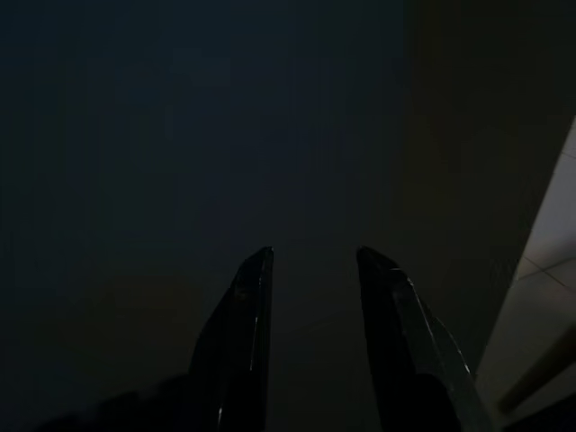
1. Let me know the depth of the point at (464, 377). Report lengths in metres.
0.066 m from the camera.
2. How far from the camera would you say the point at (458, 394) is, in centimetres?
I'd estimate 6.3 cm.
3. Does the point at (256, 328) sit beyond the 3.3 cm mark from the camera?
Yes.
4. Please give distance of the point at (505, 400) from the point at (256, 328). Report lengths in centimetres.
100.1 cm or so.
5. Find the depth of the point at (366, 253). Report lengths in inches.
Depth: 4.0 in.
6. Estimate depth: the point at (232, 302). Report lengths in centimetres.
Looks like 8.2 cm.
